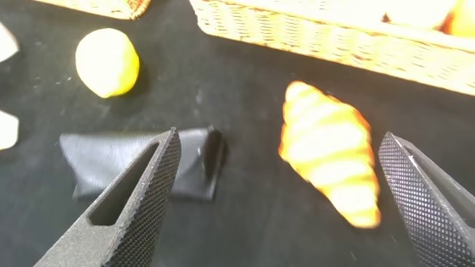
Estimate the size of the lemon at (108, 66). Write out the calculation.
Actual size ~ 8.0 cm
Edges: (91, 32), (122, 93)
Size in pixels = sqrt((122 - 91)**2 + (93 - 32)**2) = 68 px
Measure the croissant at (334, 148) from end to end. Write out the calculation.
Actual size ~ 12.3 cm
Edges: (285, 101), (378, 190)
Size in pixels = sqrt((378 - 285)**2 + (190 - 101)**2) = 129 px
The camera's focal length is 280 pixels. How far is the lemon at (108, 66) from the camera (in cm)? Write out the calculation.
Depth = focal length * actual size / size in pixels = 280 * 8.0 / 68 = 32.9 cm
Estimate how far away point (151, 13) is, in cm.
37.6
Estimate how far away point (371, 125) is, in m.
0.284
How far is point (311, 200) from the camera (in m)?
0.273
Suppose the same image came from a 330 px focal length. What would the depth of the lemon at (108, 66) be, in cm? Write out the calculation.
Depth = focal length * actual size / size in pixels = 330 * 8.0 / 68 = 38.8 cm
